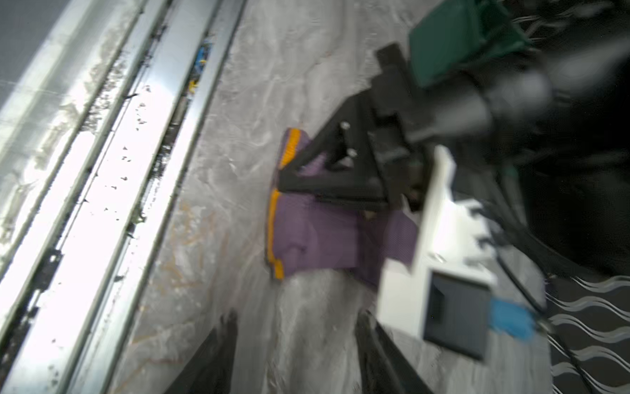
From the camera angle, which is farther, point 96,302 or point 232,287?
point 232,287

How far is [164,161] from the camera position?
150 millimetres

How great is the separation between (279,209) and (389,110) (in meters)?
0.10

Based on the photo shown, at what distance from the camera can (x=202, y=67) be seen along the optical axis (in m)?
0.17

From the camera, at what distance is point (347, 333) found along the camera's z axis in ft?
0.72

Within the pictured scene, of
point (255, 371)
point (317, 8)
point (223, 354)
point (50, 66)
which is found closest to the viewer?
point (223, 354)

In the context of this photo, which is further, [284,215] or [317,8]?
[317,8]

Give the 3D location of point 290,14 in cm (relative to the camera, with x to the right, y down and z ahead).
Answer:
(-2.5, -16.9, 23.0)

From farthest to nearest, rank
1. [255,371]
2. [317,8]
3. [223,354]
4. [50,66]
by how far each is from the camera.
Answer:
[317,8]
[255,371]
[50,66]
[223,354]

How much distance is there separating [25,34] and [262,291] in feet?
0.65

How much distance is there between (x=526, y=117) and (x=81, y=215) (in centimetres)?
24.2

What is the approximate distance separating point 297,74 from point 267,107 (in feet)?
0.17

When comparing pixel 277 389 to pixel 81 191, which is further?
pixel 277 389

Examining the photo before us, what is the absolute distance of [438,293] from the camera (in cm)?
11.4

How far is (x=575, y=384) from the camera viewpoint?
0.50 m

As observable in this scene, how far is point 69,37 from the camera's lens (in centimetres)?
12.4

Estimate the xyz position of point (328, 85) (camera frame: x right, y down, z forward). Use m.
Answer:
(0.013, -0.109, 0.248)

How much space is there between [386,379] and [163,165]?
0.16 metres

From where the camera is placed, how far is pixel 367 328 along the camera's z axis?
0.281ft

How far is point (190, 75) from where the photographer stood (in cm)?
16.6

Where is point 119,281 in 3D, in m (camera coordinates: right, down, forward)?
(-0.112, 0.045, 0.130)

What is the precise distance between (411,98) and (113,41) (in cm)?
17.9

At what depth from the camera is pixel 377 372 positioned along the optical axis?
0.255 feet
